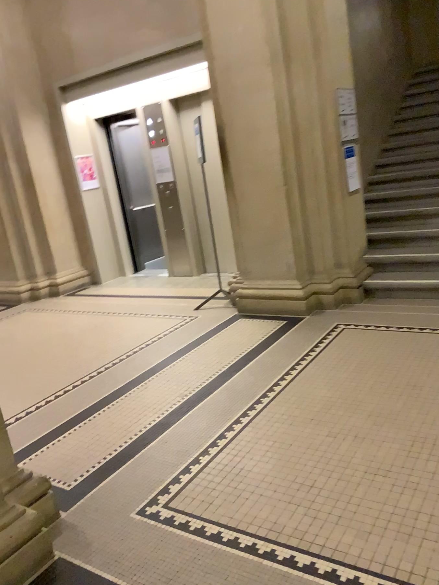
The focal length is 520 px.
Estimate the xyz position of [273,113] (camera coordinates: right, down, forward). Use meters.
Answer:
(0.45, -1.46, 4.21)

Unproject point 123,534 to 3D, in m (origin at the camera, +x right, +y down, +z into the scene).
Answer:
(-0.39, 0.99, 2.12)

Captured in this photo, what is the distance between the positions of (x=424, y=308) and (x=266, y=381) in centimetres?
162

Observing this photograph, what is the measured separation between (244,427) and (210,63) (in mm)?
3242

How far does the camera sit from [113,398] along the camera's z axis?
135 inches

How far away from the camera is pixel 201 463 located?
99.3 inches

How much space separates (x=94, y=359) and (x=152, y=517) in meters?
2.17

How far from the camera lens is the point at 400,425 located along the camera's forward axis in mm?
2577

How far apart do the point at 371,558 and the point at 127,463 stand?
1.28 m

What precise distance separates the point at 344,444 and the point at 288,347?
1.35 m

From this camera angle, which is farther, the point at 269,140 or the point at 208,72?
the point at 208,72

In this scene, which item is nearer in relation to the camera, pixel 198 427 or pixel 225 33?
pixel 198 427

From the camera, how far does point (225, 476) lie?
7.87 feet

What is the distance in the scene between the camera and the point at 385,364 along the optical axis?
10.8 ft

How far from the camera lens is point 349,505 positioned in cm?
208

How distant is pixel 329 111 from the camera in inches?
171

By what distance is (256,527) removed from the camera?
80.4 inches

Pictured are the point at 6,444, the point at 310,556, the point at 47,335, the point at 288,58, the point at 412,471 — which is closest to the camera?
the point at 310,556

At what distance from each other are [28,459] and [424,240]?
392 cm

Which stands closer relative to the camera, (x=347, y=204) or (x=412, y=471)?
(x=412, y=471)

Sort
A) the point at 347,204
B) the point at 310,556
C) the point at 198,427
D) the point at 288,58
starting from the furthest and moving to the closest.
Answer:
the point at 347,204 > the point at 288,58 > the point at 198,427 > the point at 310,556

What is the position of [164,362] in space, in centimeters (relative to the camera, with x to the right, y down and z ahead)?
(-42, 53, 393)

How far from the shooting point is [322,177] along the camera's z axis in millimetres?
4455
